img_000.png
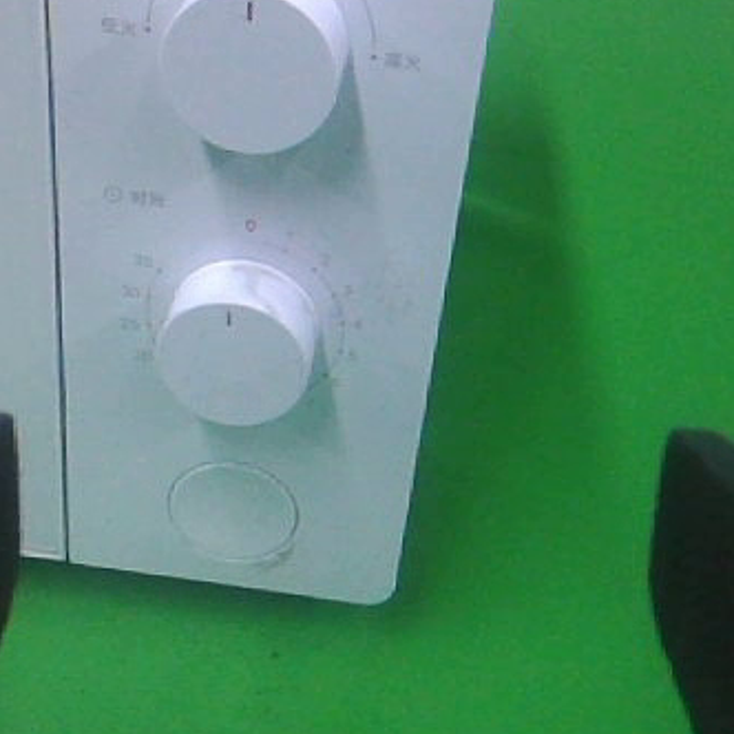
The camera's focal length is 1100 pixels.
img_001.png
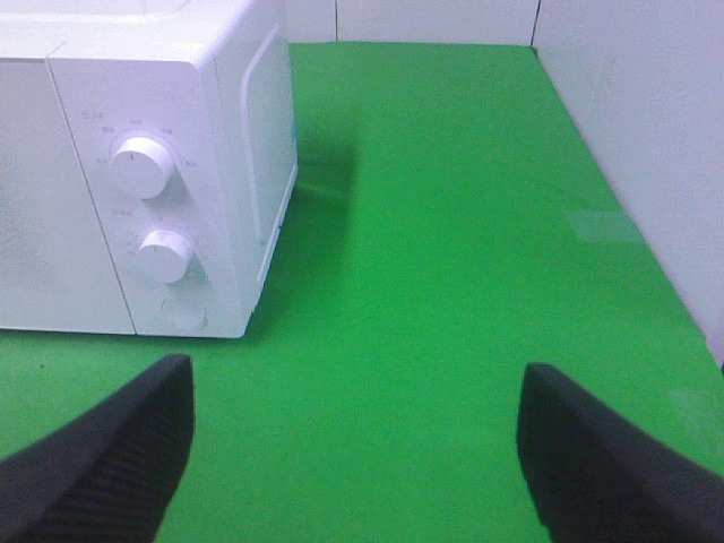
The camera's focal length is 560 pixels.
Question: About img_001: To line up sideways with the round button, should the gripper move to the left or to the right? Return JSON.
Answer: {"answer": "left"}

